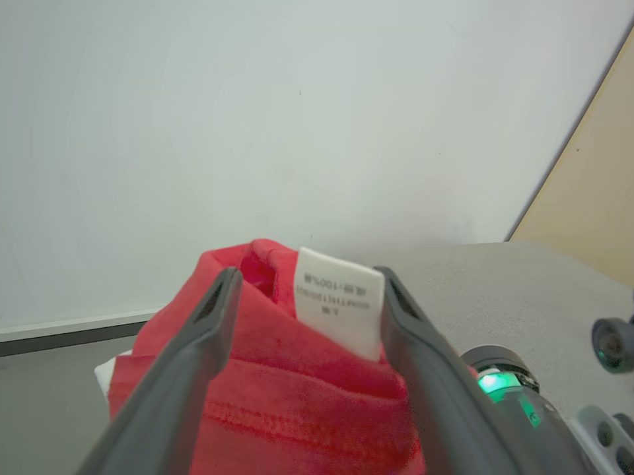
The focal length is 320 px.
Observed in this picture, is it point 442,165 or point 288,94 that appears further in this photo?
point 442,165

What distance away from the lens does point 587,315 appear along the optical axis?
660 mm

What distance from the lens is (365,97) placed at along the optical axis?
2.545 feet

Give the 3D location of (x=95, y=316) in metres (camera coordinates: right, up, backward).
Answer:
(-0.467, -0.167, -0.638)

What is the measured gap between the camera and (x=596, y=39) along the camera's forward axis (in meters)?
0.950

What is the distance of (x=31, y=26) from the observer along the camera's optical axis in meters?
0.399

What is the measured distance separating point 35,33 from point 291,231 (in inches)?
23.76

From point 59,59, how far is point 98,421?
0.602 meters

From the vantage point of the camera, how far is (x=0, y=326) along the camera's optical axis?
53.6 centimetres

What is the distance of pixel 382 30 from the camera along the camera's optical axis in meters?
0.714

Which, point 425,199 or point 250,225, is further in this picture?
point 425,199

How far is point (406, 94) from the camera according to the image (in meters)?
0.839

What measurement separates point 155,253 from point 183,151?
22.2 centimetres

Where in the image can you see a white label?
[337, 303]

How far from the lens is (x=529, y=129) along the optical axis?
1.183m

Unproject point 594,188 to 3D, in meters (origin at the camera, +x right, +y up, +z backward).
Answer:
(0.791, 0.141, -0.936)

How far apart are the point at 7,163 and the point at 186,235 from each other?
31.6 cm

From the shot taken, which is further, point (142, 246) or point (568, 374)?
point (142, 246)
